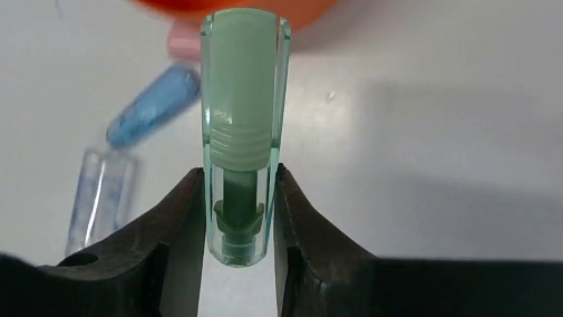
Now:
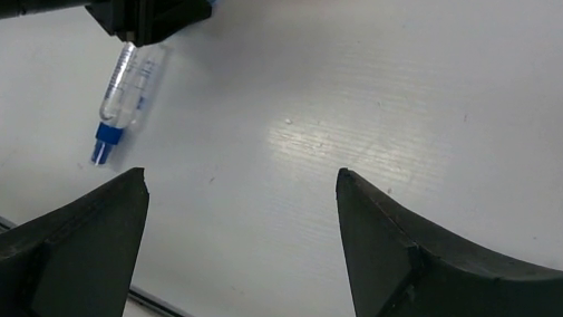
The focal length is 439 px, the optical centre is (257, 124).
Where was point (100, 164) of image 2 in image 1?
hidden
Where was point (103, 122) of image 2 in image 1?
hidden
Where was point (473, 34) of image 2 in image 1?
[548, 162]
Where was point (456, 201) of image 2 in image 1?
out of view
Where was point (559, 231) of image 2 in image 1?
out of view
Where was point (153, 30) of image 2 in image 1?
moved
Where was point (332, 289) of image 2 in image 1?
out of view
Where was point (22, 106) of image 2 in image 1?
out of view
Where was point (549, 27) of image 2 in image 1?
out of view
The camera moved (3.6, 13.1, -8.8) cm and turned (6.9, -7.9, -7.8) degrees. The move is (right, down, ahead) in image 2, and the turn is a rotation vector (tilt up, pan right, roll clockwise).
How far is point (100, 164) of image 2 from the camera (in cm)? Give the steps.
In image 1: hidden, so can't triangulate
Depth by eye ≈ 41.3 cm
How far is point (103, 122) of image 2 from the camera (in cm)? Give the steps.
In image 1: hidden, so can't triangulate
Depth by eye ≈ 40.9 cm
